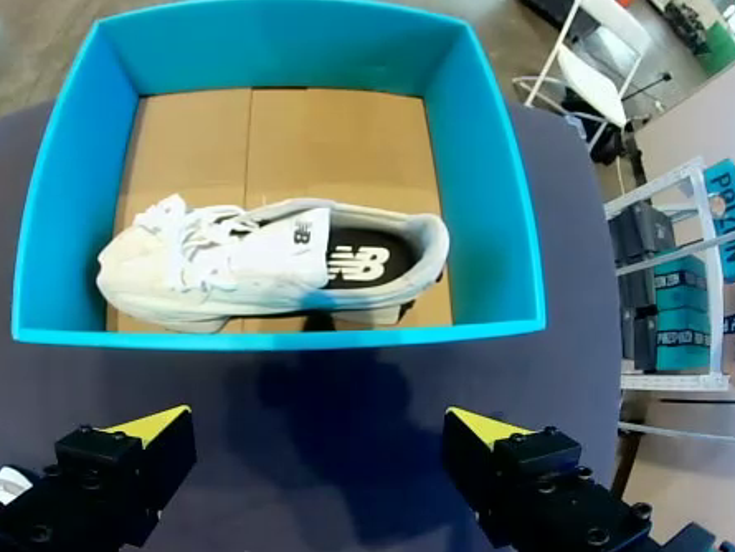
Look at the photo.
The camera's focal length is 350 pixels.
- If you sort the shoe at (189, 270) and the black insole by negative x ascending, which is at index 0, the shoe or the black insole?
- the black insole
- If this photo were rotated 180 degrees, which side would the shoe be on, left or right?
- right
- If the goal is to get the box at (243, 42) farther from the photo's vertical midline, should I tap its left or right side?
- right
